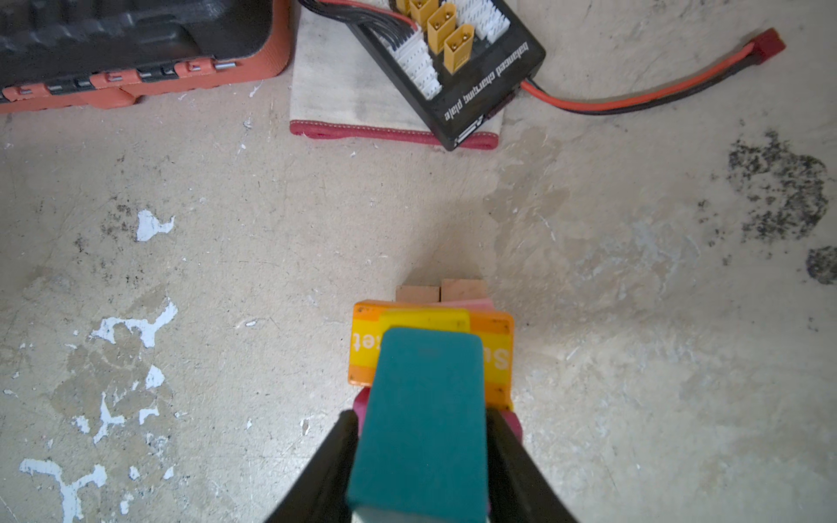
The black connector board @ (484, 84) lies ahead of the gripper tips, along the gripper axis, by 11.7 centimeters.
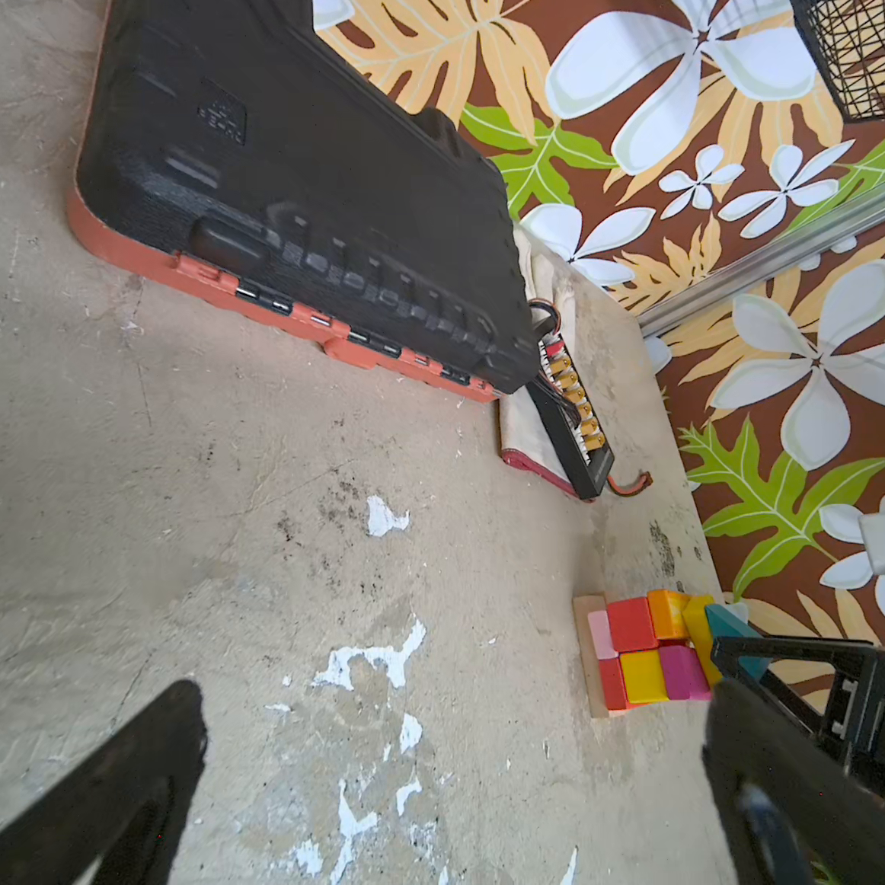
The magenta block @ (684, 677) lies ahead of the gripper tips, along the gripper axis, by 15.7 centimeters.
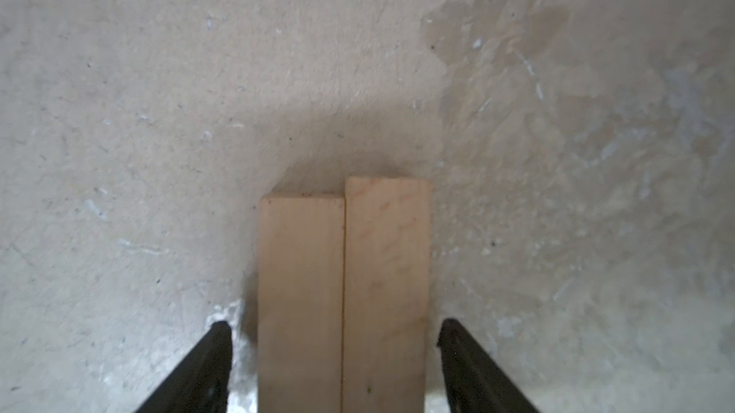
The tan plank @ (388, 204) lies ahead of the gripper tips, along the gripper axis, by 1.3 centimeters.
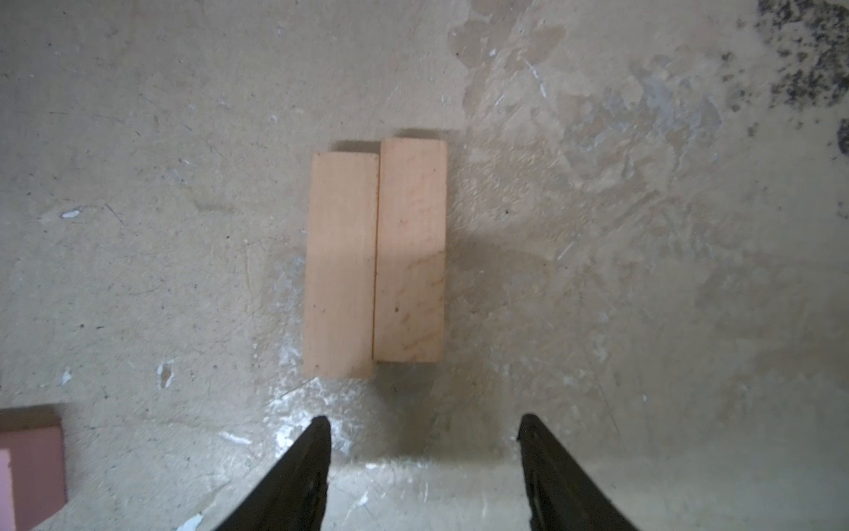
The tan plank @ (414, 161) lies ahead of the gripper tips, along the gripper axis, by 5.0 centimeters.
